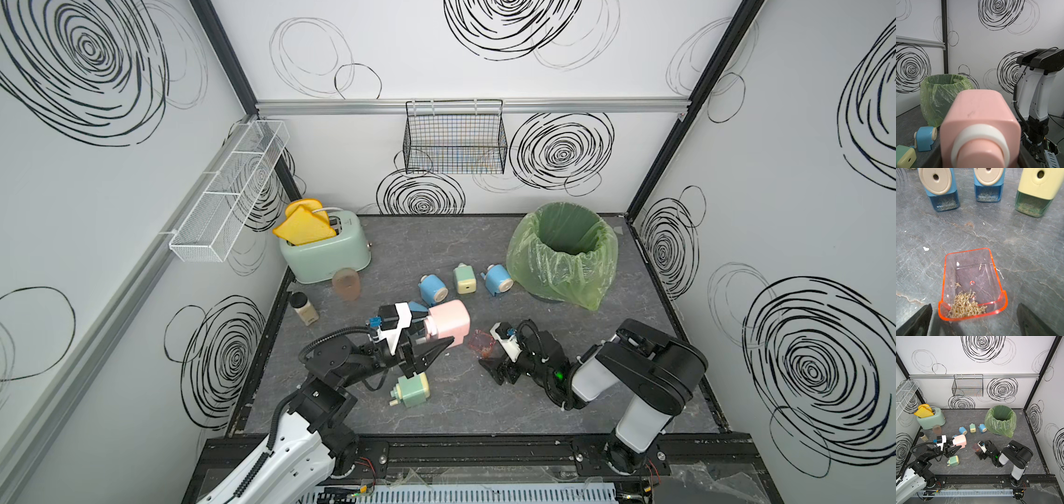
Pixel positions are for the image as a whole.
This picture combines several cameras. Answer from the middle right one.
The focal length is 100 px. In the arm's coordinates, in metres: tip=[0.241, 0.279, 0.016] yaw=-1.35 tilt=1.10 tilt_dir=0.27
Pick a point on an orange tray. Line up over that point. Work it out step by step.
Orange tray: at (972, 272)
Going straight down, the gripper lands at: (975, 310)
Error right in the picture: about -0.004 m
Error up in the picture: about 0.040 m
Picture right, in the arm's axes = (cos(yaw), sin(yaw)) = (cos(-1.35), sin(-1.35)) = (0.219, -0.976)
Picture up, in the arm's axes = (-sin(yaw), cos(yaw)) = (0.976, 0.219)
Move = error right * picture right + error up * picture up = -0.004 * (0.219, -0.976) + 0.040 * (0.976, 0.219) = (0.038, 0.013) m
New position = tip + move = (0.241, 0.279) + (0.038, 0.013) = (0.279, 0.292) m
Distance to move = sqrt(0.038^2 + 0.013^2) = 0.040 m
Lined up before moving (within 0.02 m)? 0.040 >= 0.02, so no
